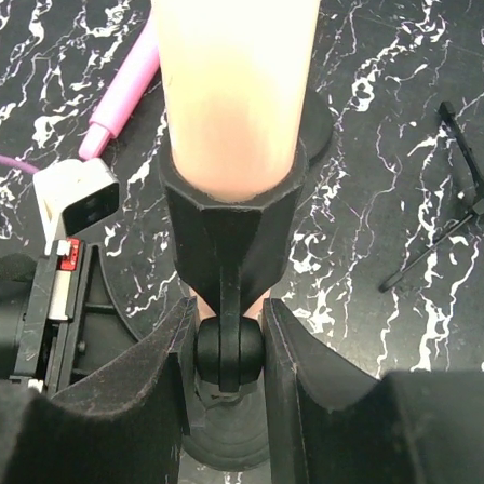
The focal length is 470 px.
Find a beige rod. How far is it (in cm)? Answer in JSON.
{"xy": [234, 28], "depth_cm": 8.1}
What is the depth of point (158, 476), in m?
0.073
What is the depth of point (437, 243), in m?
0.446
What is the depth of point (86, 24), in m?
0.554
